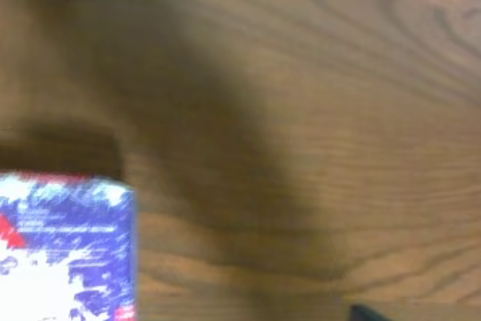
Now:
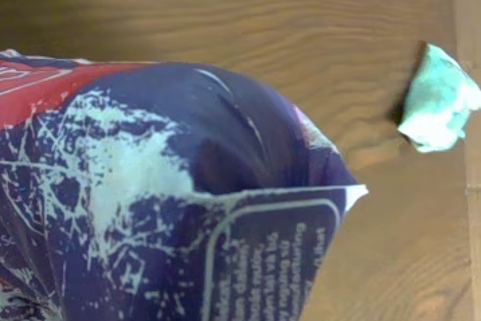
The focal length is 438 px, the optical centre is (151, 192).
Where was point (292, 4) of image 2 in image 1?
[475, 165]
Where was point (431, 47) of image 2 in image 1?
out of view
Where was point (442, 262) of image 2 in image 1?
out of view
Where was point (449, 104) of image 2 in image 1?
out of view
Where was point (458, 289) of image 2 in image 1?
out of view
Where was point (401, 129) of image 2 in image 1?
out of view
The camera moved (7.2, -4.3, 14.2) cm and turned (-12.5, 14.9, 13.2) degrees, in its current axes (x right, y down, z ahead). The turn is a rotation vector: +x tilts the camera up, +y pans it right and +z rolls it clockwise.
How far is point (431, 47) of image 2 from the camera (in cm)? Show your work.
Match in image 1: out of view, so can't triangulate
Depth by eye: about 46.0 cm
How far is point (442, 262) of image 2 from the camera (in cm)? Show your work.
Match in image 1: out of view, so can't triangulate
Depth by eye: about 51.1 cm
